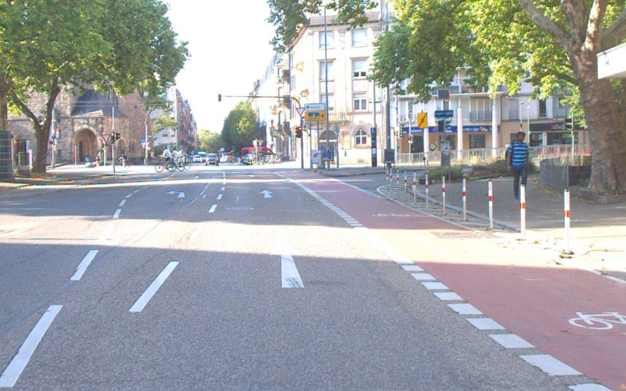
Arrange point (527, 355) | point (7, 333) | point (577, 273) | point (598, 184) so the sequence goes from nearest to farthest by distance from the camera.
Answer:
point (527, 355)
point (7, 333)
point (577, 273)
point (598, 184)

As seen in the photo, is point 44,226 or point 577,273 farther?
point 44,226

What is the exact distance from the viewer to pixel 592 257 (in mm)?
12091

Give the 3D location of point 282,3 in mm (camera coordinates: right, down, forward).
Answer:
(-970, -5834, 26594)

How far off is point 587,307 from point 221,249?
6.17 m

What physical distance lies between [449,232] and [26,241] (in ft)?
24.6

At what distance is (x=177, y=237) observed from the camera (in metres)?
14.5

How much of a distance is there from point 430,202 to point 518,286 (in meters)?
15.5

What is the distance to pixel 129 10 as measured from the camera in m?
50.9

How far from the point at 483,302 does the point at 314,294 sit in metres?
1.74

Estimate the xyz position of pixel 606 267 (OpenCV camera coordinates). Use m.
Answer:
(3.82, 0.90, 11.10)

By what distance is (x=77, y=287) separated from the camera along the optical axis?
9.19 meters

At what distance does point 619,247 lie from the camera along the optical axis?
12923 millimetres

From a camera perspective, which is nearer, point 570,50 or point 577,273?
point 577,273

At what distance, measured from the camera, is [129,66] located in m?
59.8

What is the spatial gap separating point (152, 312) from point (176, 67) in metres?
58.5

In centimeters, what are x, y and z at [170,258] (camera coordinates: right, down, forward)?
(-199, 83, 1167)

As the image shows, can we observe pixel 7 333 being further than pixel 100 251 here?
No

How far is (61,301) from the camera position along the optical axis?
27.4 feet

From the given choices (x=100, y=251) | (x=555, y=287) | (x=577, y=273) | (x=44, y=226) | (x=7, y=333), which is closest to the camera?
(x=7, y=333)

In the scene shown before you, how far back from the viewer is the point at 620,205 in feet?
63.6

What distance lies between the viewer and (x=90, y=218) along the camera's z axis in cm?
1813

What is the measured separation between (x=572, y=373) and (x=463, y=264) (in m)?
5.52
